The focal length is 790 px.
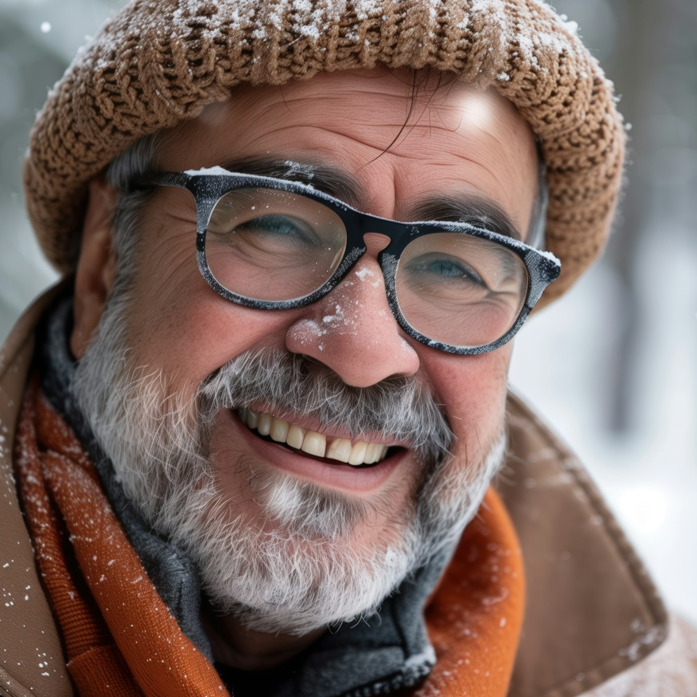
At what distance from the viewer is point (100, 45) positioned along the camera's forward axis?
1.67 m

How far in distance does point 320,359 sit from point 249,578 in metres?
0.45

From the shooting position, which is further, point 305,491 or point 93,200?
point 93,200

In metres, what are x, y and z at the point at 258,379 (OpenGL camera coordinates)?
(-0.17, -0.06, -1.51)

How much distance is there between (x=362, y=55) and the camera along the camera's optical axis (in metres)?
1.48

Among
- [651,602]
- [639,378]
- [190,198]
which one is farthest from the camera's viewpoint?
[639,378]

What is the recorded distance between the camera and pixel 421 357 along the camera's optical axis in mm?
1604

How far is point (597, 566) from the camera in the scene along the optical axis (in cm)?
217

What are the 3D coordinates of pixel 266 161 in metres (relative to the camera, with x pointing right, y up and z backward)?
(-0.16, 0.36, -1.53)

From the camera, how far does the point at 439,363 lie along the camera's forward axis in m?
1.61

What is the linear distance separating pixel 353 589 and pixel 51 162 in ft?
3.86

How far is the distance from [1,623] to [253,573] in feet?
1.50

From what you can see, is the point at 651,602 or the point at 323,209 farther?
the point at 651,602

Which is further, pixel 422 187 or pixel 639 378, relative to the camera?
pixel 639 378

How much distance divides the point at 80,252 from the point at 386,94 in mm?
859

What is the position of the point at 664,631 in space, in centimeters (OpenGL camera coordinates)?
(79, -71, -200)

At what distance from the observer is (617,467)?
5.38m

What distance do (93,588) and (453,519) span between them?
2.58 ft

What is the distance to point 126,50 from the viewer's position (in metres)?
1.57

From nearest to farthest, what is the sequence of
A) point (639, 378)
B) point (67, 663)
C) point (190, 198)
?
1. point (67, 663)
2. point (190, 198)
3. point (639, 378)

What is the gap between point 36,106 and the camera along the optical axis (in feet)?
10.9

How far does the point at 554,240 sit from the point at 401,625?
105 centimetres

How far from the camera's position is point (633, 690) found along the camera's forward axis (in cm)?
217
